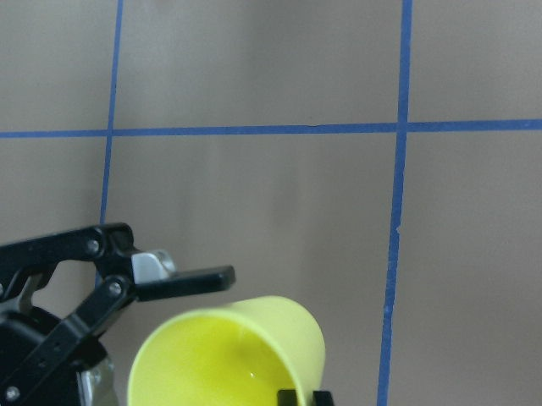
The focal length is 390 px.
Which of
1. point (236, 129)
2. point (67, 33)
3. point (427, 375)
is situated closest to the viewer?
point (427, 375)

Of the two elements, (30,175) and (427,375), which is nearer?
(427,375)

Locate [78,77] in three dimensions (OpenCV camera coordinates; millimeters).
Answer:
(-292, -189, 591)

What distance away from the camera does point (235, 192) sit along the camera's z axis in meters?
0.473

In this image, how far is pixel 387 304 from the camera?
0.396m

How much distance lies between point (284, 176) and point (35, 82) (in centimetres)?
46.5

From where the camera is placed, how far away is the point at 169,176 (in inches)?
20.21

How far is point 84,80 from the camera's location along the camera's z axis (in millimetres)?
585

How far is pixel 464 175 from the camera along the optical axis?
37.4cm

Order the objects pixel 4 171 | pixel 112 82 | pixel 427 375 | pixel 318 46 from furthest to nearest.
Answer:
pixel 4 171
pixel 112 82
pixel 318 46
pixel 427 375

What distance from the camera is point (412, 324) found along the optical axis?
15.19 inches

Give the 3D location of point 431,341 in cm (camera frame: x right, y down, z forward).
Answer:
(15.5, 13.6, 37.8)

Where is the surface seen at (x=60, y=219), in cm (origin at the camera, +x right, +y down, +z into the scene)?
(-31.8, 2.7, 59.0)

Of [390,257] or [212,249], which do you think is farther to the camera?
[212,249]

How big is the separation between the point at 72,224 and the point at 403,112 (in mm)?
483

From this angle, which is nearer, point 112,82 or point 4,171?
point 112,82

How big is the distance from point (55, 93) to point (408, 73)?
0.522 metres

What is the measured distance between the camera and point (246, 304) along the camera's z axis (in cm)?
20.4

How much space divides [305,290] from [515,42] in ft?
1.046

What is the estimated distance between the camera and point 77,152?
0.583 m

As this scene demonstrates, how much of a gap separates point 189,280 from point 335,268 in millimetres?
263

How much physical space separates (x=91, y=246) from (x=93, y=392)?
6.7cm

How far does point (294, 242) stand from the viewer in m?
0.440
